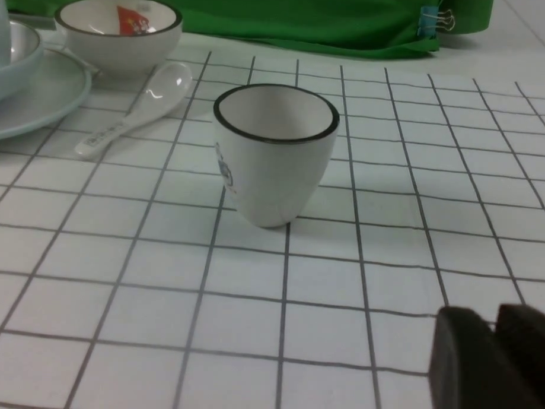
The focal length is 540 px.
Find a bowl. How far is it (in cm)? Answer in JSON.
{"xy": [125, 19], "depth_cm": 54.3}
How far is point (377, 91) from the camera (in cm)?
53.9
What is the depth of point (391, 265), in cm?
33.7
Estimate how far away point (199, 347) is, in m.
0.276
